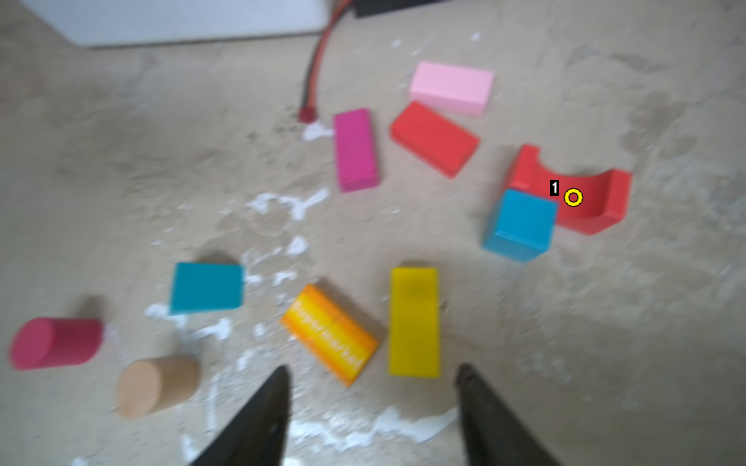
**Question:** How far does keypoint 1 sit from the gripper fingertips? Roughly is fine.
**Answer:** 6 in

